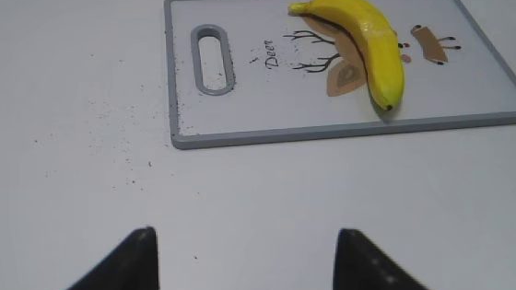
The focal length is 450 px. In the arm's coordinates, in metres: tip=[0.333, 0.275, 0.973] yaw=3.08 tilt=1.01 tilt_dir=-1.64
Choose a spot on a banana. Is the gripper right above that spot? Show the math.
Banana: at (343, 8)
Where the gripper would land: below the image
Error right in the image ≈ 0.113 m
Error up in the image ≈ 0.373 m
Image right, in the arm's axes = (cos(yaw), sin(yaw)) = (cos(3.08), sin(3.08)) = (-0.998, 0.062)
Image up, in the arm's axes = (-sin(yaw), cos(yaw)) = (-0.062, -0.998)
Move = error right × image right + error up × image up = 0.113 × (-0.998, 0.062) + 0.373 × (-0.062, -0.998) = (-0.136, -0.365) m
Goal = tip + move = (0.333, 0.275) + (-0.136, -0.365) = (0.197, -0.090) m
Length of the move = √((-0.136)² + (-0.365)²) = 0.390 m
Lined up (within 0.02 m)? 0.390 ≥ 0.02, so no
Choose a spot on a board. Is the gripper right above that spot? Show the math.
Board: at (292, 77)
Where the gripper would land: below the image
Error right in the image ≈ 0.057 m
Error up in the image ≈ 0.291 m
Image right, in the arm's axes = (cos(yaw), sin(yaw)) = (cos(3.08), sin(3.08)) = (-0.998, 0.062)
Image up, in the arm's axes = (-sin(yaw), cos(yaw)) = (-0.062, -0.998)
Move = error right × image right + error up × image up = 0.057 × (-0.998, 0.062) + 0.291 × (-0.062, -0.998) = (-0.075, -0.287) m
Goal = tip + move = (0.333, 0.275) + (-0.075, -0.287) = (0.258, -0.012) m
Length of the move = √((-0.075)² + (-0.287)²) = 0.297 m
Lined up (within 0.02 m)? 0.297 ≥ 0.02, so no
